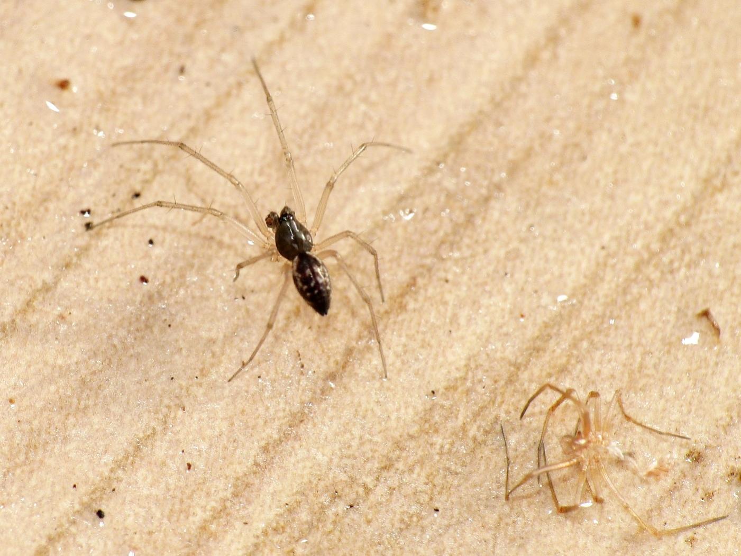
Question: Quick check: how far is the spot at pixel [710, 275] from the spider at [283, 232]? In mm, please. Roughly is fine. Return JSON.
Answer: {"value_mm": 14}

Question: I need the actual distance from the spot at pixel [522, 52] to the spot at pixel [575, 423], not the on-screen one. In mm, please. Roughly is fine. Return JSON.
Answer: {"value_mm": 13}

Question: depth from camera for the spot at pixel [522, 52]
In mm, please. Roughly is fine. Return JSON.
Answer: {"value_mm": 37}

